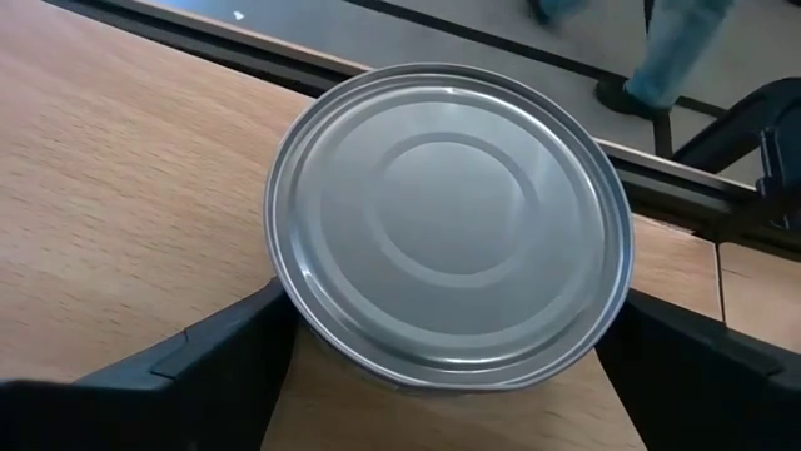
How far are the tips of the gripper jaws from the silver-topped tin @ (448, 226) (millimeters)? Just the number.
24
